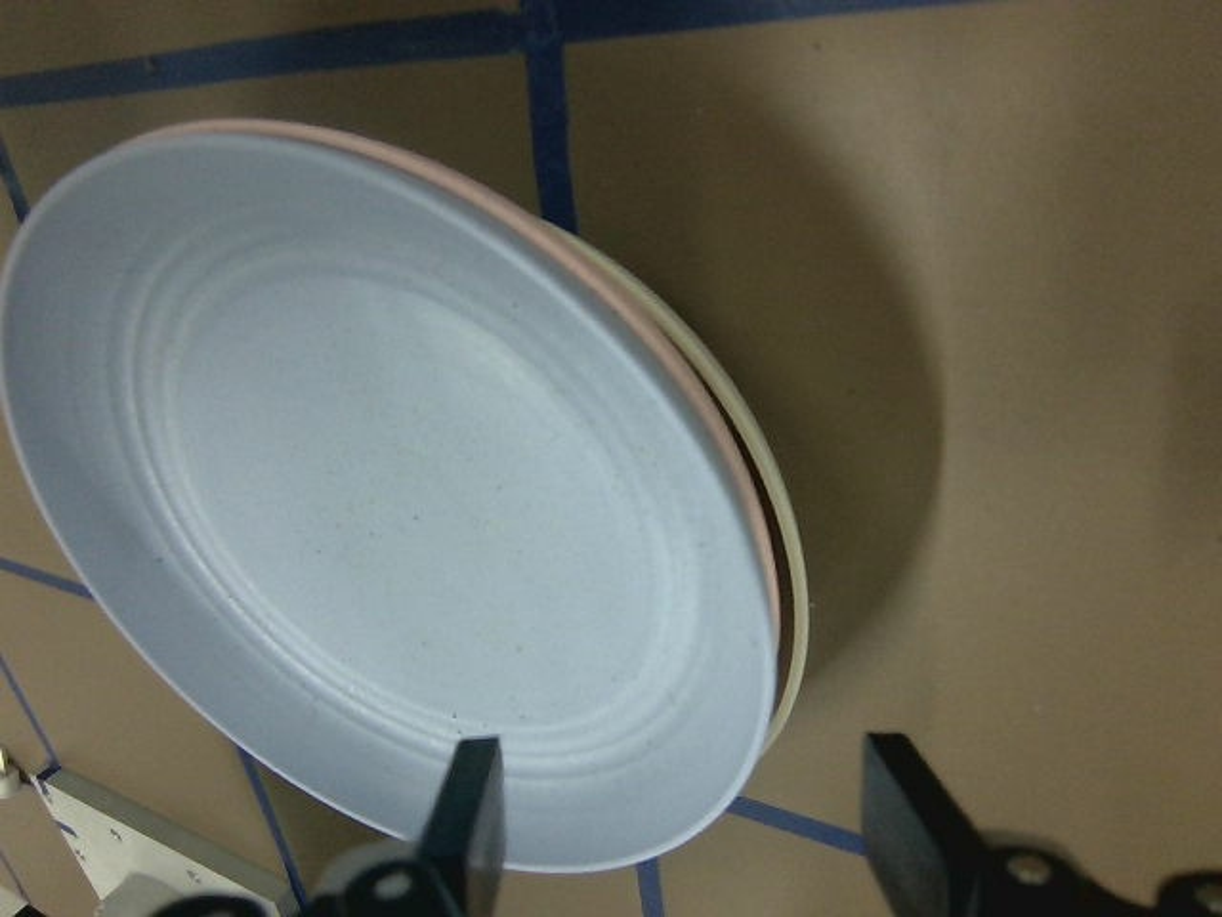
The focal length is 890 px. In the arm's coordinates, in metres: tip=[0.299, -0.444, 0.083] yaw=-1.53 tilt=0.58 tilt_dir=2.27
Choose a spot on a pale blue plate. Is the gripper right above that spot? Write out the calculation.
Pale blue plate: pixel (384, 497)
Going straight down, the gripper lands at: (764, 633)
Error right in the picture ≈ -0.125 m
Error up in the picture ≈ -0.003 m
Picture right, in the arm's axes = (cos(yaw), sin(yaw)) = (cos(-1.53), sin(-1.53)) = (0.041, -0.999)
Picture up, in the arm's axes = (-sin(yaw), cos(yaw)) = (0.999, 0.041)
Move = error right × picture right + error up × picture up = -0.125 × (0.041, -0.999) + (-0.003) × (0.999, 0.041) = (-0.008, 0.125) m
Goal = tip + move = (0.299, -0.444) + (-0.008, 0.125) = (0.291, -0.319) m
Distance to move = √((-0.008)² + 0.125²) = 0.125 m
Lined up (within 0.02 m)? 0.125 ≥ 0.02, so no
